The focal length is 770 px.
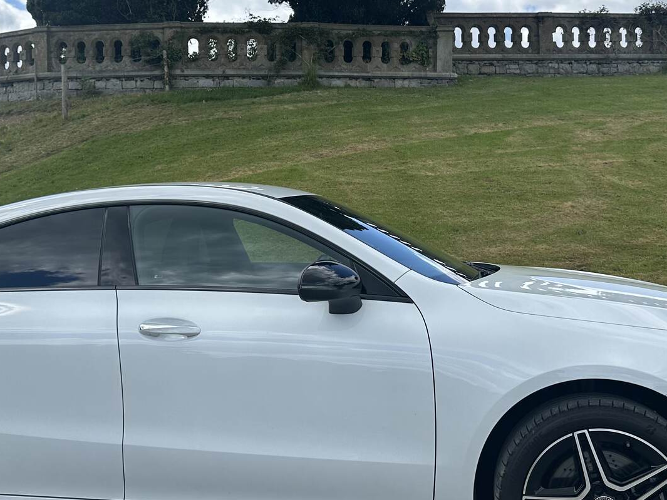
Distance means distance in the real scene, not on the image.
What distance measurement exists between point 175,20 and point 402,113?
32.8ft

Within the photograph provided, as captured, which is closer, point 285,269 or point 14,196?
point 285,269

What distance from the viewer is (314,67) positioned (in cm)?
1983

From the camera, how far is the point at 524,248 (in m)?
9.14

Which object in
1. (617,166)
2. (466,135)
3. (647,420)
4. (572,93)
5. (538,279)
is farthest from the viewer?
(572,93)

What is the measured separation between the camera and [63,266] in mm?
3308

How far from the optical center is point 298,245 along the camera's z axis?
3218 millimetres

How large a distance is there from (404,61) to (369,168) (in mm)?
9543

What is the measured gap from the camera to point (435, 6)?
23.0 m

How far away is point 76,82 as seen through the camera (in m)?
20.0

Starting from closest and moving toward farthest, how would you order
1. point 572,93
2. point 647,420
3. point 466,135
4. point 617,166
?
point 647,420 < point 617,166 < point 466,135 < point 572,93

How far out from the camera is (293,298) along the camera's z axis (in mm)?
3087

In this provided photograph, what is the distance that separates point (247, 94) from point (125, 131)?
3.89m

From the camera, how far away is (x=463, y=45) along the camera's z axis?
22.7 meters

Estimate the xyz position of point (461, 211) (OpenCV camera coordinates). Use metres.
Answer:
(1.69, -0.53, 10.35)

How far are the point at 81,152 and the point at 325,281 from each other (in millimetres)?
12899

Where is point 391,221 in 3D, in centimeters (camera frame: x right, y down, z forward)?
(75, -38, 1010)

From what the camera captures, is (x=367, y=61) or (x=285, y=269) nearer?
(x=285, y=269)

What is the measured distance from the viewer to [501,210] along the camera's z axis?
10320 mm

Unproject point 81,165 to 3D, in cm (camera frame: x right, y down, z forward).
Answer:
(-461, -153, 1375)

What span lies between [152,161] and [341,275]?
10.9 meters

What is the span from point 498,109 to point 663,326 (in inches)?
549
